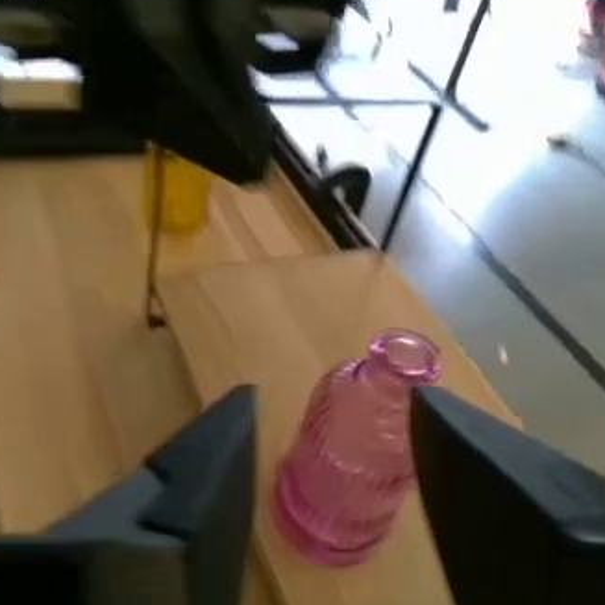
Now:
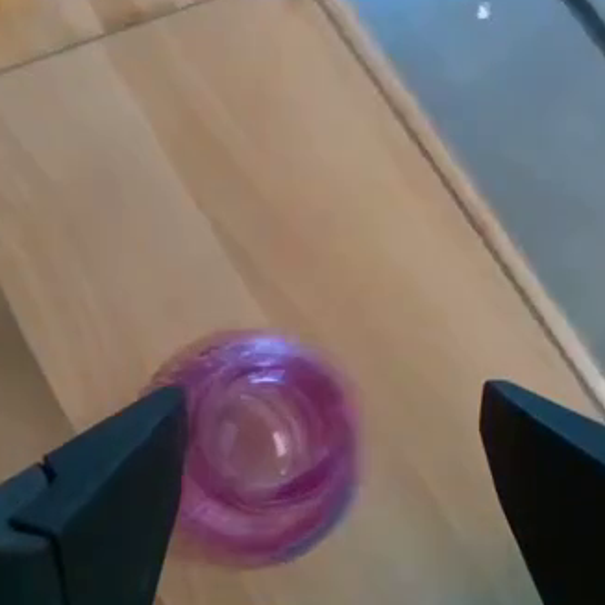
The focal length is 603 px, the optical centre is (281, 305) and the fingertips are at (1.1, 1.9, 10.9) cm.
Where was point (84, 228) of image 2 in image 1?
[244, 349]
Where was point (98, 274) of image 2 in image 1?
[250, 374]
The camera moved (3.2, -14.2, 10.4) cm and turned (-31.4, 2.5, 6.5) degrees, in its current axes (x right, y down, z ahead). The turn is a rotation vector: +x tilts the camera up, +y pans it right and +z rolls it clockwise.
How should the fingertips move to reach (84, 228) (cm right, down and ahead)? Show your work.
Same point in image 1: (244, 349)
Lens distortion: small
Without the rotation = (244, 349) rotated by (31.4, -2.5, -6.5) degrees = (196, 1)
Shift in y = 1 - 228 = -227 px
Pixels from centre = 1 - 305 = -304 px
Depth = (focal length * move down - pixels from centre * move ahead) / shift = (603 * (-14.2) - (-304) * 10.4) / (-227) = (-8562.6 - (-3161.6)) / (-227) = -5401 / (-227) = 23.8 cm
Right of the camera = (x - centre x) * depth / focal length = (84 - 281) * 23.8 / 603 = -7.8 cm
Down from the camera = (y - centre y) * depth / focal length = (228 - 305) * 23.8 / 603 = -3.0 cm
Offset = (right, down, depth) - fingertips = (-7.8, -3.0, 23.8) - (1.1, 1.9, 10.9) = (-8.9, -4.9, 12.9) cm
Between the fingers? no
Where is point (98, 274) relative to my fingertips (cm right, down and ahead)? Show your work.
Same point in image 1: (250, 374)
Lens distortion: small
Without the rotation = (250, 374) rotated by (31.4, -2.5, -6.5) degrees = (207, 31)
Shift in y = 31 - 274 = -243 px
Pixels from centre = 31 - 305 = -274 px
Depth = (focal length * move down - pixels from centre * move ahead) / shift = (603 * (-14.2) - (-274) * 10.4) / (-243) = (-8562.6 - (-2849.6)) / (-243) = -5713 / (-243) = 23.5 cm
Right of the camera = (x - centre x) * depth / focal length = (98 - 281) * 23.5 / 603 = -7.1 cm
Down from the camera = (y - centre y) * depth / focal length = (274 - 305) * 23.5 / 603 = -1.2 cm
Offset = (right, down, depth) - fingertips = (-7.1, -1.2, 23.5) - (1.1, 1.9, 10.9) = (-8.2, -3.1, 12.6) cm
Between the fingers? no
